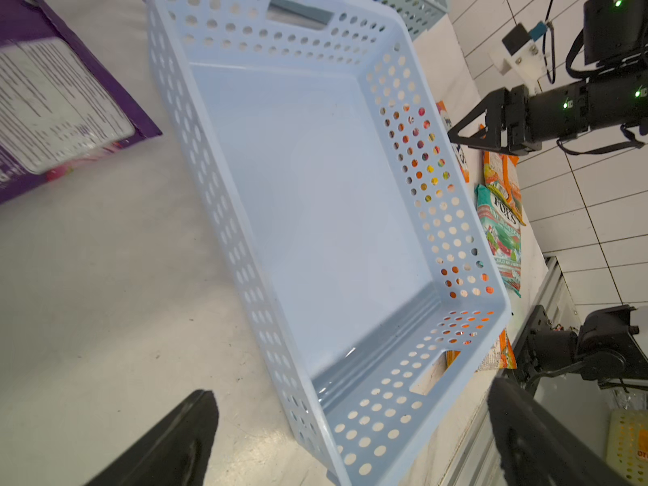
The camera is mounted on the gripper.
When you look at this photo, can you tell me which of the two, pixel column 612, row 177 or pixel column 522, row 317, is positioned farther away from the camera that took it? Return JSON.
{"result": "pixel column 612, row 177"}
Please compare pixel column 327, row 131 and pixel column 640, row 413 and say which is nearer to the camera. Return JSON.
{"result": "pixel column 327, row 131"}
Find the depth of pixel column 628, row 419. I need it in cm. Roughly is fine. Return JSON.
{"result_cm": 62}
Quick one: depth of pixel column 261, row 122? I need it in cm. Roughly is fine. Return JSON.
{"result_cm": 26}
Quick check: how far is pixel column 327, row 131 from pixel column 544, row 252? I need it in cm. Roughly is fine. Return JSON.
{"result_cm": 74}
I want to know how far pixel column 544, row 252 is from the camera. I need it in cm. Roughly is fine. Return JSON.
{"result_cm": 72}
